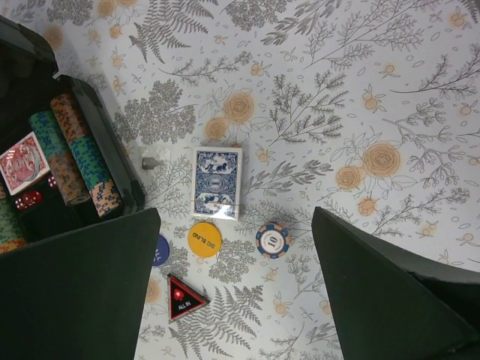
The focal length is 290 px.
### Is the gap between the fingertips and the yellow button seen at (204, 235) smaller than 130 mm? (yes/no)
no

